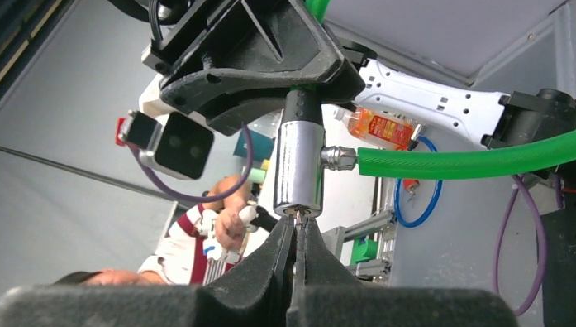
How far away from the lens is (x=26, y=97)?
9.973 feet

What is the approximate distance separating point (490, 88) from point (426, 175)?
0.65 meters

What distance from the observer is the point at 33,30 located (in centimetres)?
315.1

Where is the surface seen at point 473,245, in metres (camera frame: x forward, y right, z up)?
(0.558, 0.303, -0.133)

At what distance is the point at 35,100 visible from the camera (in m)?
3.04

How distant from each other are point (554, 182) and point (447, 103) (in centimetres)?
19.3

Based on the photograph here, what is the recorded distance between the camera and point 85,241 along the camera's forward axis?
110.27 inches

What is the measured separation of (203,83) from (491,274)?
502 mm

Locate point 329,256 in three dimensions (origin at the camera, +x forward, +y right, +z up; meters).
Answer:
(0.095, 0.011, -0.025)

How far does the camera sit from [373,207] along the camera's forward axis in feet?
3.27

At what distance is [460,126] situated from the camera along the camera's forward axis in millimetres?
403

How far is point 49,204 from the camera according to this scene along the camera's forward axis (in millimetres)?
2839

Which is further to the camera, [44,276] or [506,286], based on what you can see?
[44,276]

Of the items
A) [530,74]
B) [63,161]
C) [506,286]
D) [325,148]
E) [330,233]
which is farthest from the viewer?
[63,161]

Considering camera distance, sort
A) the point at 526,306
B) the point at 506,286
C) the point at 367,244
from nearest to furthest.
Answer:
the point at 526,306
the point at 506,286
the point at 367,244

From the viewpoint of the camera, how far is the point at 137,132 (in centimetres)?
25.9

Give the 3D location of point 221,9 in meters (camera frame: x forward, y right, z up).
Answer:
(0.202, -0.036, 0.084)

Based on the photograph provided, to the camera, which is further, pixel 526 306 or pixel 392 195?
pixel 392 195

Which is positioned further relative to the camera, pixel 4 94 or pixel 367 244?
pixel 4 94

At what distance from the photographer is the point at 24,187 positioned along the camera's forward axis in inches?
112.26

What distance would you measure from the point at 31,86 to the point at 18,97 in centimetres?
12.8

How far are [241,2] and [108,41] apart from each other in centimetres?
355.3

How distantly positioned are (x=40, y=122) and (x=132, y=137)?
3334 millimetres
